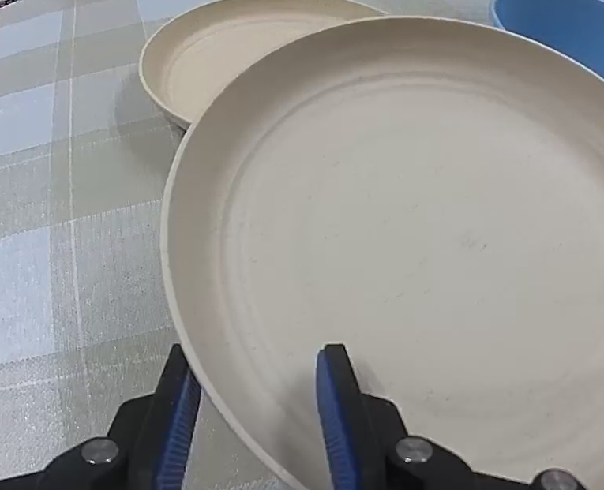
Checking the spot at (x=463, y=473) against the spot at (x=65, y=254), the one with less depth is the spot at (x=463, y=473).
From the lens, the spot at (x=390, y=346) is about 16.2 cm away.
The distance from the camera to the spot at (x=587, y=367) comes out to 15.9 cm.
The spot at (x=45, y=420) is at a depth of 19.9 cm.
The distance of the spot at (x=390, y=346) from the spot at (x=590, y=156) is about 14.6 cm.
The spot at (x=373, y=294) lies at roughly 17.2 cm from the camera.
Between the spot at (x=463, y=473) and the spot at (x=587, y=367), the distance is 11.9 cm.
